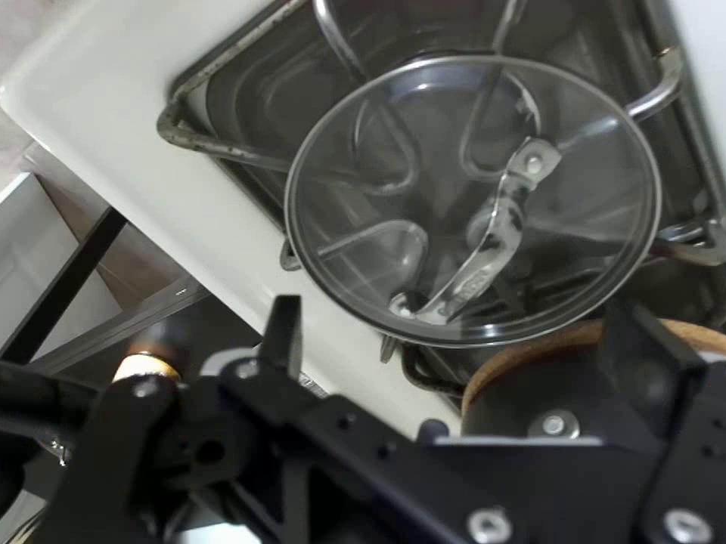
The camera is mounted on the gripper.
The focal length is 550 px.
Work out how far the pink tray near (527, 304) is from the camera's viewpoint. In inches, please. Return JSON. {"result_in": null}
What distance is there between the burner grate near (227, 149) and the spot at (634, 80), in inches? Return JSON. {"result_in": 7.7}
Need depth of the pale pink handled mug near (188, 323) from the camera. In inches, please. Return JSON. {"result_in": null}
